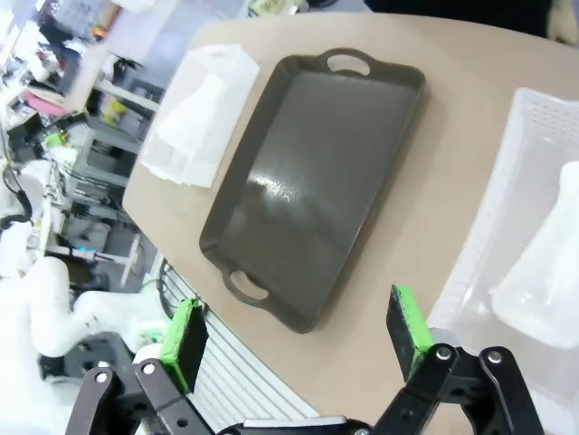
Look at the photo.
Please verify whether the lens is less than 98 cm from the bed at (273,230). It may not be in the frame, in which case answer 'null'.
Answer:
null
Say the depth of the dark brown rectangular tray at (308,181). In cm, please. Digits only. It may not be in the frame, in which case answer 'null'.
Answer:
48.8
